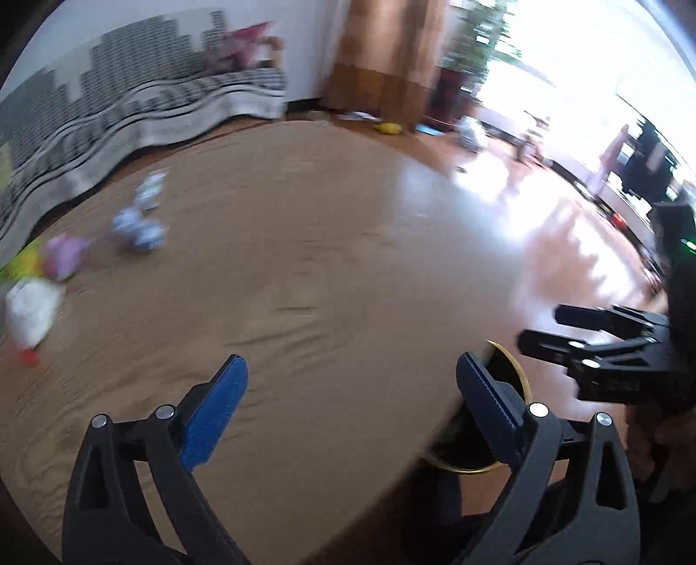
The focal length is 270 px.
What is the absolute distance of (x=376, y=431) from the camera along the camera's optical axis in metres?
0.157

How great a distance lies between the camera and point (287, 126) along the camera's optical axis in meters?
0.456

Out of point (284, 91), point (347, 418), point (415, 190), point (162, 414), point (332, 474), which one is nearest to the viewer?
point (162, 414)

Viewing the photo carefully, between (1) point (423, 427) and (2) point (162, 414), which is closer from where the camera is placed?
(2) point (162, 414)

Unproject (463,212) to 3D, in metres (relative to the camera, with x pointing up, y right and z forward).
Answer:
(0.095, 0.158, 0.336)

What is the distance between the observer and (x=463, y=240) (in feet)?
0.966

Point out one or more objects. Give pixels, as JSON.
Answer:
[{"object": "black-and-white striped sofa", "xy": [130, 112]}, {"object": "white wad", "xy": [30, 309]}]

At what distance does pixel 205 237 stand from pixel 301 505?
0.250 meters

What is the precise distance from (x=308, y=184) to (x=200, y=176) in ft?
0.530

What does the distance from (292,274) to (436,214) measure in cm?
19.9

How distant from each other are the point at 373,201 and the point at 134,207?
323mm

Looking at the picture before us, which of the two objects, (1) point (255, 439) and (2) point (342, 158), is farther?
(2) point (342, 158)

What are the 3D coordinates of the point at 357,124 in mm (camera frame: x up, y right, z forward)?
(1156, 61, 1732)

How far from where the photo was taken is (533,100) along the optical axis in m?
1.872

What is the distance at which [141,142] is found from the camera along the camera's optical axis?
0.587m

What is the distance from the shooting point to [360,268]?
245 mm

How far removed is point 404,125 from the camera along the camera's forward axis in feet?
5.545

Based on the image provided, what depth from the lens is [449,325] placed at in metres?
0.217
